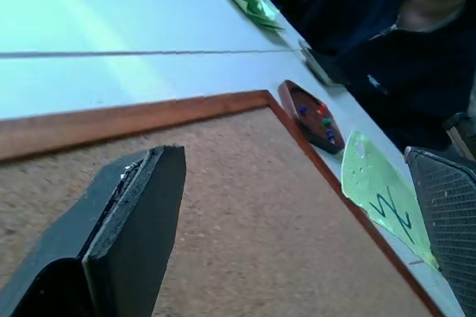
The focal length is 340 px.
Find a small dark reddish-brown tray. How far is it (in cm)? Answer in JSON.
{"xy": [314, 115], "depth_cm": 41.7}
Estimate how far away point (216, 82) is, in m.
0.320
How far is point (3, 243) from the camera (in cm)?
11.3
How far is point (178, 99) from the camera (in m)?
0.234
